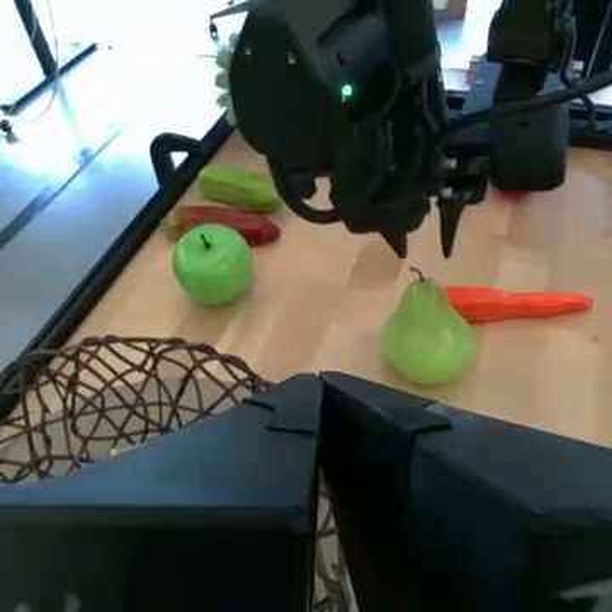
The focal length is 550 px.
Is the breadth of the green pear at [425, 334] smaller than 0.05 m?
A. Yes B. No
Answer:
B
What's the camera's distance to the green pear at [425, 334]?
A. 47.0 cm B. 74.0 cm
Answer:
A
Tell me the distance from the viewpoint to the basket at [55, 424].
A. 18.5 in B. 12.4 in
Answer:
A
